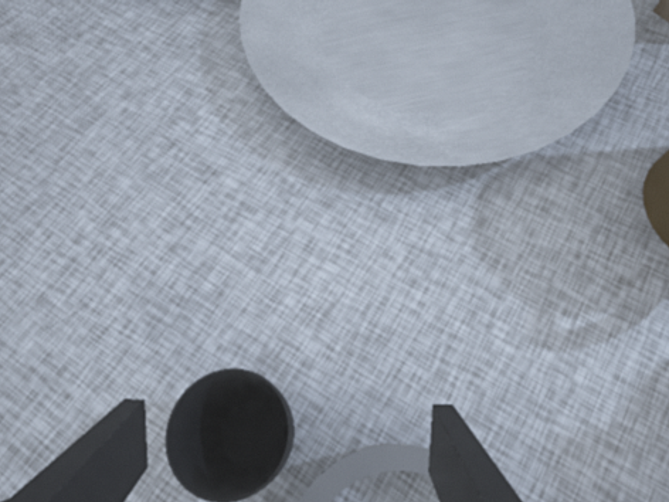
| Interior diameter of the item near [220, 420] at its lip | 46 millimetres |
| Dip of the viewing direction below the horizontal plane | 66 degrees |
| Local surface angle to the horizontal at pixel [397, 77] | 0 degrees |
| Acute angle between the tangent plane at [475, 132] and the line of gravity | 67 degrees |
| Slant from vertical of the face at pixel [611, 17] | 66 degrees |
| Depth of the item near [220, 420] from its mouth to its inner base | 45 millimetres |
